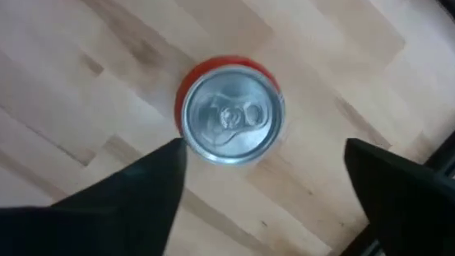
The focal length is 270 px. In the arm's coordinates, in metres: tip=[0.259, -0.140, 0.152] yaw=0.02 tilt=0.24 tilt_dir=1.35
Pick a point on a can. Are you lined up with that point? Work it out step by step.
Can: at (229, 100)
Going straight down, the gripper lands at: (263, 132)
Gap right in the picture ≈ -0.018 m
Gap up in the picture ≈ 0.017 m
Picture right, in the arm's axes = (cos(yaw), sin(yaw)) = (cos(0.02), sin(0.02)) = (1.000, 0.020)
Picture up, in the arm's axes = (-sin(yaw), cos(yaw)) = (-0.020, 1.000)
Move = gap right × picture right + gap up × picture up = -0.018 × (1.000, 0.020) + 0.017 × (-0.020, 1.000) = (-0.018, 0.017) m
Target = tip + move = (0.259, -0.140) + (-0.018, 0.017) = (0.241, -0.123) m
Distance to move = √((-0.018)² + 0.017²) = 0.025 m
Lined up (within 0.02 m)? 0.025 ≥ 0.02, so no
